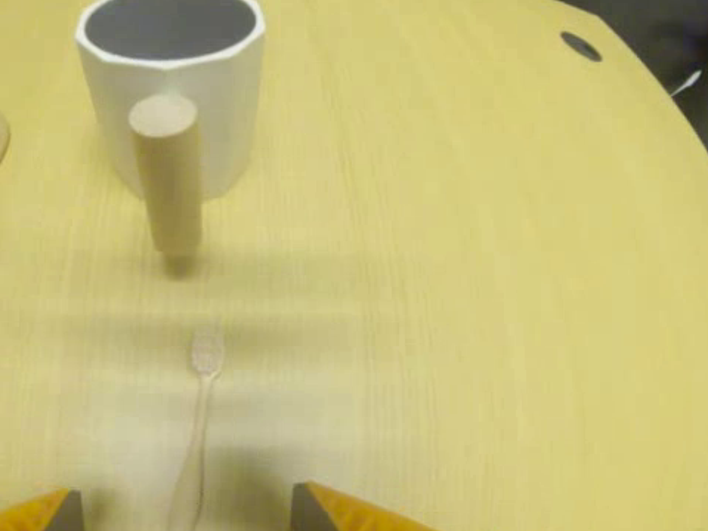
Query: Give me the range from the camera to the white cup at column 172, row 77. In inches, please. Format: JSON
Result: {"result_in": 5.9}
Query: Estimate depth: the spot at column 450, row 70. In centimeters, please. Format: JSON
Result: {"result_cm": 35.1}
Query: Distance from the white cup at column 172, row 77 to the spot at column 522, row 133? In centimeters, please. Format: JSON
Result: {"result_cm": 26.8}
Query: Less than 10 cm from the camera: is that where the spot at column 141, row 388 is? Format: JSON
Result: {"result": false}
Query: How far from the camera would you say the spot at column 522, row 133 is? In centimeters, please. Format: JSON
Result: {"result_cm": 33.3}
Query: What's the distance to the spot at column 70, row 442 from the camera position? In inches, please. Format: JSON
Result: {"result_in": 6.3}
